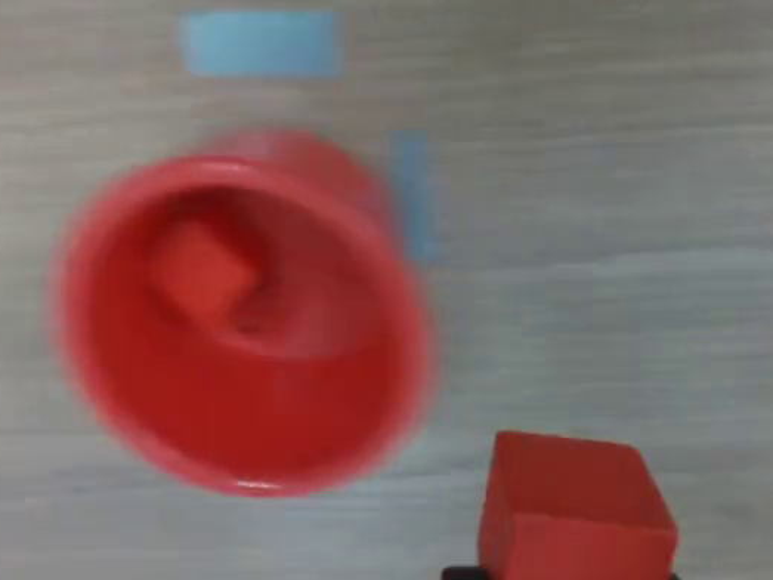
**Question:** Suppose the red cup were placed in the red cube at (578,536)'s spot. Would it appear larger in the camera image than it does now?
(a) yes
(b) no
**Answer:** (a) yes

**Question:** Suppose the red cup leans over sideways onto the red cube at (578,536). Which side of the red cup should be propped, left or right, camera's view?
(a) right
(b) left
**Answer:** (a) right

**Question:** If x runs from the photo's left edge rightward, is the red cube at (578,536)'s x minus the red cup's x negative?
(a) no
(b) yes
**Answer:** (a) no

**Question:** If a grayscale depth render shows close things white and distant things black, which would be whiter, the red cup or the red cube at (578,536)?
(a) the red cup
(b) the red cube
**Answer:** (b) the red cube

**Question:** Treated as a south-up map, would the red cube at (578,536) lie to the south of the red cup?
(a) no
(b) yes
**Answer:** (a) no

